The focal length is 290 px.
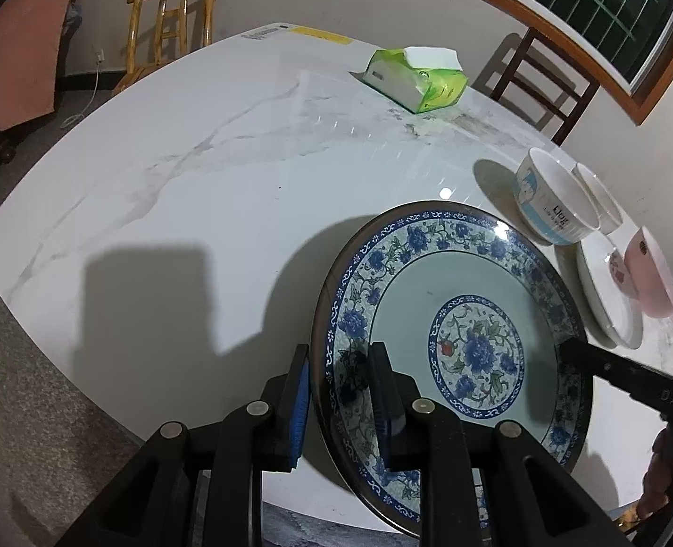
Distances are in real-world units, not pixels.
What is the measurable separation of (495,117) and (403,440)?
0.56 m

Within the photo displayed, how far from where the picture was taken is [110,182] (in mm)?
178

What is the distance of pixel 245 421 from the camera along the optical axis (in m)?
0.07

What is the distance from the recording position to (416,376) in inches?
5.38

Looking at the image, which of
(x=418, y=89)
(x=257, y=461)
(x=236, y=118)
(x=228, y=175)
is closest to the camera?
(x=257, y=461)

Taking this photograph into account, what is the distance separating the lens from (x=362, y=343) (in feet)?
0.43

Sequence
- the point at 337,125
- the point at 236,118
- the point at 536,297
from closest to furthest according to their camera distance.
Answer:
the point at 536,297, the point at 236,118, the point at 337,125

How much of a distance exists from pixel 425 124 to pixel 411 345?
0.29 meters

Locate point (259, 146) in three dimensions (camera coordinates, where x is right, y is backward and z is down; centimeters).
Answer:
(-6.7, -22.7, -11.0)

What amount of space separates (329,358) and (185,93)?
1.082 ft

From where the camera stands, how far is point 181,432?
63 millimetres

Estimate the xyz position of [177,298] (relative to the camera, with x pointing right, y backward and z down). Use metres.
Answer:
(-0.093, -0.151, 0.015)

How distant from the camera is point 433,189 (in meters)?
0.25

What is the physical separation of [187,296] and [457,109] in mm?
449

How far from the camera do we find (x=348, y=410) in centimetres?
10.9

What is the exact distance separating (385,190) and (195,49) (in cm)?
135.9

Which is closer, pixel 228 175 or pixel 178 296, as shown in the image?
pixel 178 296

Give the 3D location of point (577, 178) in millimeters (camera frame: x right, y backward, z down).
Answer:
(325, -276, -131)

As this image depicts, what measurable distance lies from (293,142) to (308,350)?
0.19 m

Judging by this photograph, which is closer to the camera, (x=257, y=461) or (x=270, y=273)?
(x=257, y=461)

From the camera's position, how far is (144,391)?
12.1 centimetres

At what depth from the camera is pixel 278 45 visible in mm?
377
